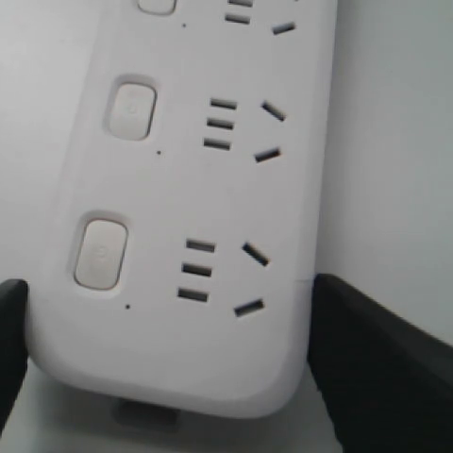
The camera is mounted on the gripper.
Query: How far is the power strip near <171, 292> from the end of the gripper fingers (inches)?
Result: 0.5 in
